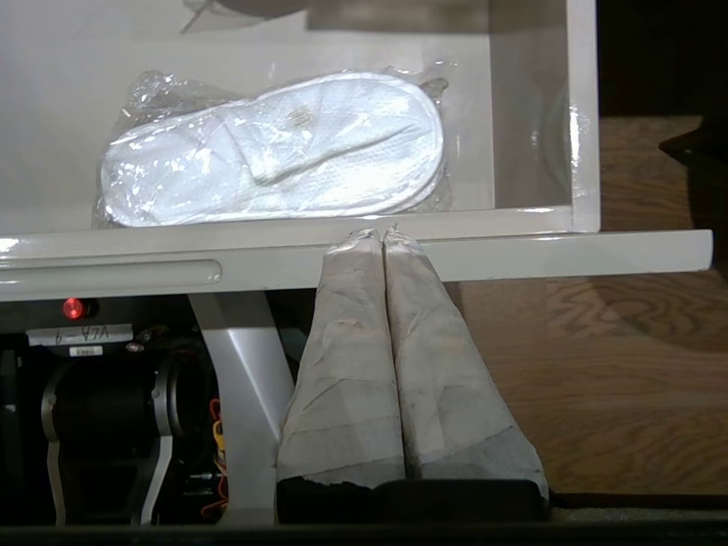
depth from camera for the slot handle at [92, 276]
In centimetres, please. Roughly is fine. Roughly 21 cm from the viewpoint.
what depth is the point at [609, 142] at
In centimetres, please. Roughly is fine. The camera is 80 cm from the point at [609, 142].
How far off is the point at [674, 42] from the slot handle at [92, 276], in centimetres? Roughly is fine. Around 93 cm, point to point.
Distance of the point at [546, 225] from the lens, in centimetres? Roughly is fine. Depth: 26 cm.
I'm trying to figure out how much farther back the point at [674, 42] is than the point at [435, 107]. Any idea, in centimetres? Roughly is fine. The point at [674, 42] is 43 cm farther back.
